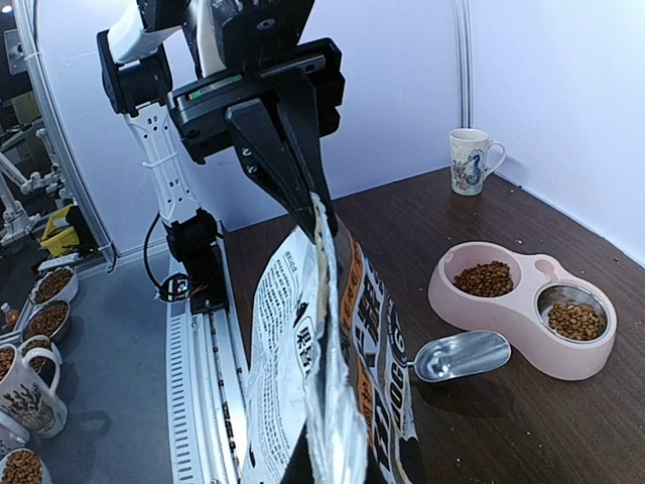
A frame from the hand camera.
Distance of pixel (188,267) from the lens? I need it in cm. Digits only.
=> 58.1
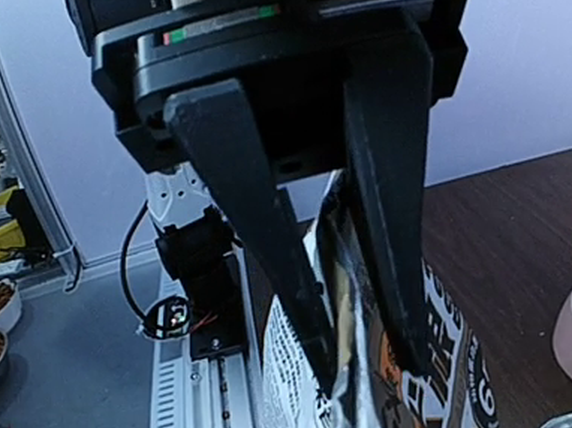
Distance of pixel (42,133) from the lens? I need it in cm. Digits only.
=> 71.8
